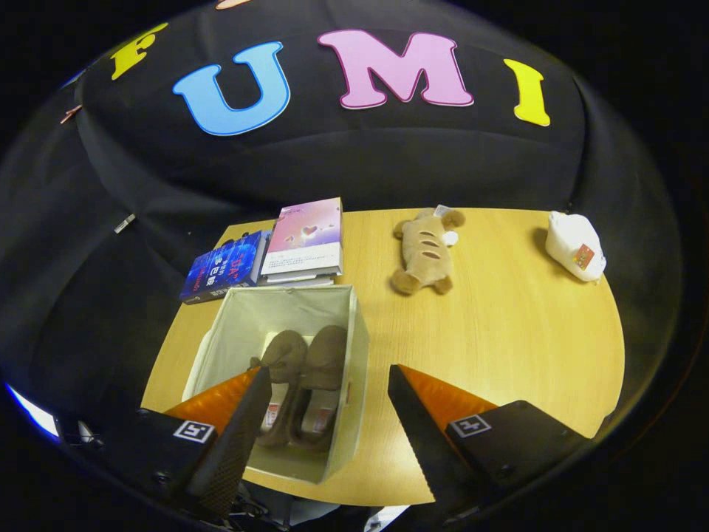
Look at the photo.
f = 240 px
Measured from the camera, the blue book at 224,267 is 21.9 inches away.
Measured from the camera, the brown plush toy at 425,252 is 18.1 inches away.
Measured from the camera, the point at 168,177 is 24.1 inches away.
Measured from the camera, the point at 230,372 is 12.5 inches away.
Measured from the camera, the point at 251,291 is 12.8 inches away.
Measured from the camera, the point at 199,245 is 34.6 inches away.
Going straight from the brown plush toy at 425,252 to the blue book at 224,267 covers 19.0 inches.
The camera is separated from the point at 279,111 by 19.0 inches.
